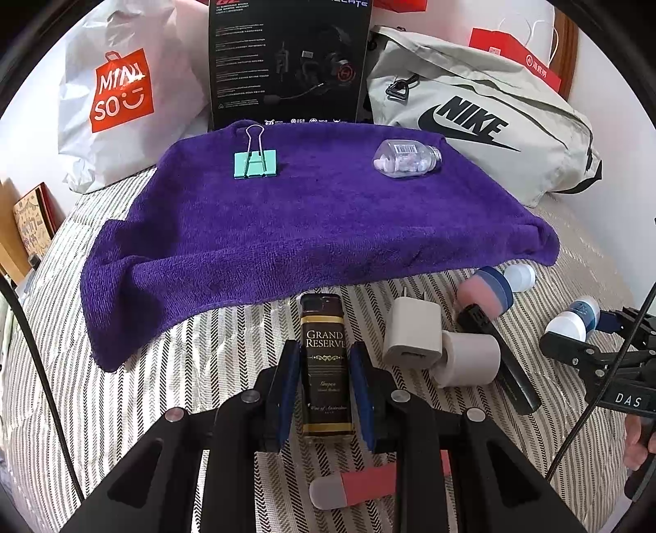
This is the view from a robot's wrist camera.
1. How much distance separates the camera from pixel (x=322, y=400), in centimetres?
10.2 cm
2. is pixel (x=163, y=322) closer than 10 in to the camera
yes
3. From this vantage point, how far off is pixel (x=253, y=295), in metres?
0.136 m
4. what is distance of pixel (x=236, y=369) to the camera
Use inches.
4.7 in
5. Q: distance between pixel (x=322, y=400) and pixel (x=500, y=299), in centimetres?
12.7 cm
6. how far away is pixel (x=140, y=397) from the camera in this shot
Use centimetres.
10.0 cm
